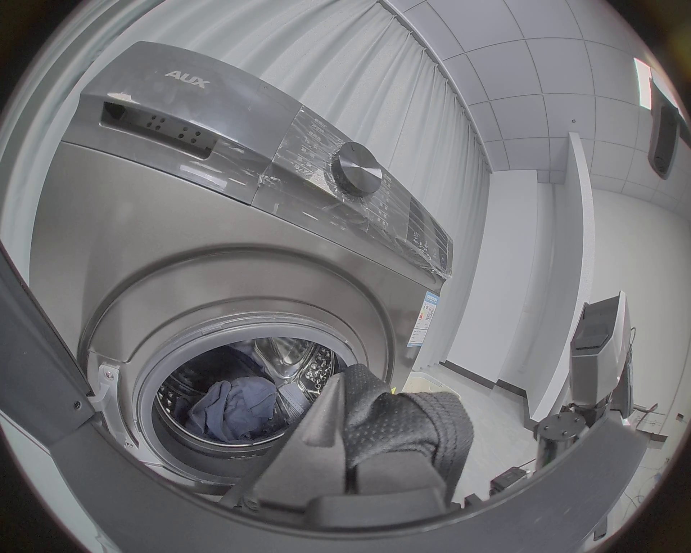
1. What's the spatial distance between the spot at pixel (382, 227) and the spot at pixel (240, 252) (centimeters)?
It comes to 15.7 cm.
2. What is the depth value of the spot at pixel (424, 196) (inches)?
Close to 47.7 in.
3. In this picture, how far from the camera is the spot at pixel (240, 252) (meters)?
It's about 0.151 m away.
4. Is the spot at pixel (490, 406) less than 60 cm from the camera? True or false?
False.
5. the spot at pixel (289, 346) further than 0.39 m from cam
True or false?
True.
